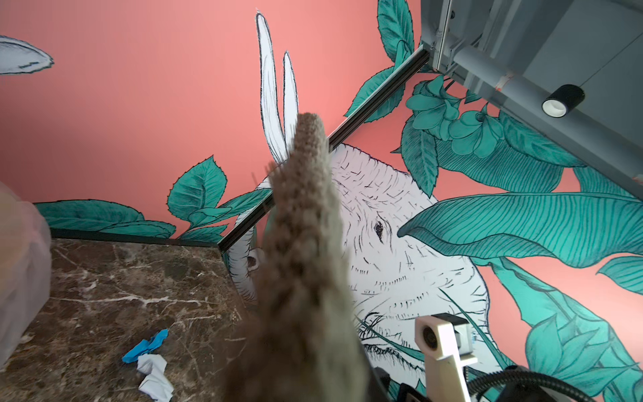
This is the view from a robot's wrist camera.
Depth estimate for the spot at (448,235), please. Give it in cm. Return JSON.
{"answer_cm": 61}
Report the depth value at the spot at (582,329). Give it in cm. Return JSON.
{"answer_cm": 47}
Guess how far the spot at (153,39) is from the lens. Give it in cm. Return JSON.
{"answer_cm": 36}
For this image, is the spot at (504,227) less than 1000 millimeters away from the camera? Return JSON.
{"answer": true}
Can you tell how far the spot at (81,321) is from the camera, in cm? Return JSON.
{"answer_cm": 38}
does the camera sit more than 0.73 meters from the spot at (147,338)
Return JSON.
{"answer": false}
